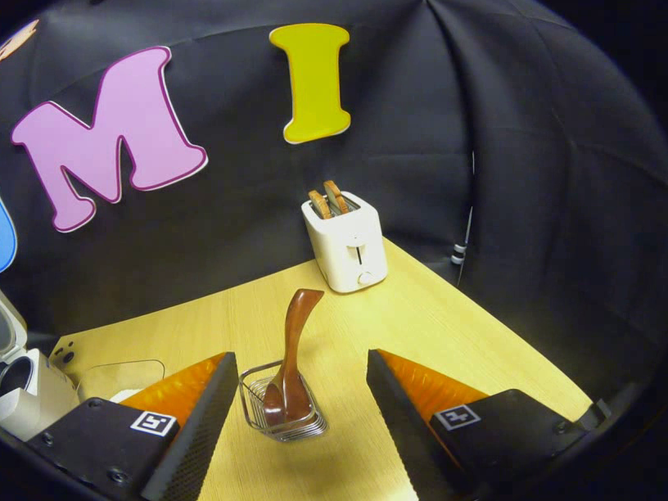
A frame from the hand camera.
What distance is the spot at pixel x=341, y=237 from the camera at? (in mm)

Roughly 448mm.

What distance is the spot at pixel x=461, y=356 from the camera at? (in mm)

Roughly 318mm.

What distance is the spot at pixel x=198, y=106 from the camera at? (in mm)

Roughly 343mm.

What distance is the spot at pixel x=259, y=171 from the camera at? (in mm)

Roughly 481mm.

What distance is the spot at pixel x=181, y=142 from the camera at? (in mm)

Roughly 361mm.

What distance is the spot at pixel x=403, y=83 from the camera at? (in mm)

Roughly 467mm.

